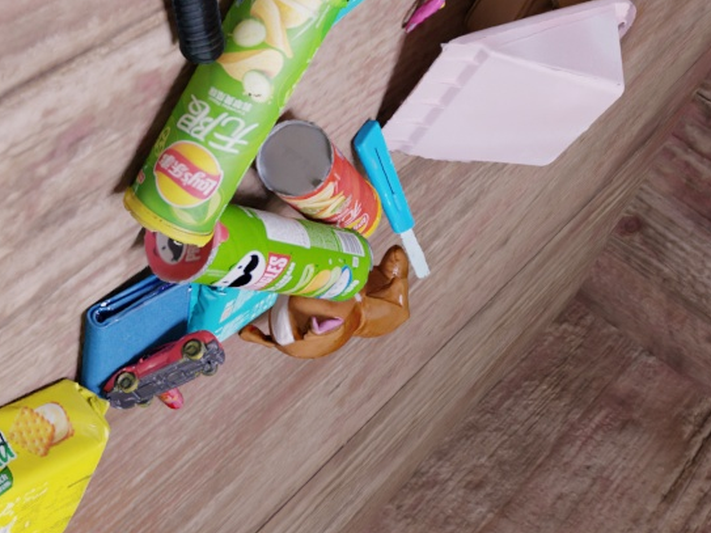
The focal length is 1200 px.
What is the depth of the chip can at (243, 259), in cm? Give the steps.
Edge pixels: (143, 236), (371, 263)
Real span across the view: about 19.4 cm
Span in pixels = sqrt((371 - 143)^2 + (263 - 236)^2) = 230 px
Depth = focal length * real span / span in pixels = 1200 * 19.4 / 230 = 101.2 cm
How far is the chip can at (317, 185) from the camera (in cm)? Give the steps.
Edge pixels: (265, 139), (380, 220)
Real span across the view: about 13.1 cm
Span in pixels = sqrt((380 - 265)^2 + (220 - 139)^2) = 141 px
Depth = focal length * real span / span in pixels = 1200 * 13.1 / 141 = 111.5 cm
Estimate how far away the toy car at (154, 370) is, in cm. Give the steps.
Edge pixels: (111, 406), (221, 348)
Real span across the view: about 10.5 cm
Span in pixels = sqrt((221 - 111)^2 + (406 - 348)^2) = 124 px
Depth = focal length * real span / span in pixels = 1200 * 10.5 / 124 = 101.6 cm
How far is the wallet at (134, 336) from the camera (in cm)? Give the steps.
Edge pixels: (77, 373), (191, 290)
Real span across the view: about 11.9 cm
Span in pixels = sqrt((191 - 77)^2 + (373 - 290)^2) = 141 px
Depth = focal length * real span / span in pixels = 1200 * 11.9 / 141 = 101.3 cm
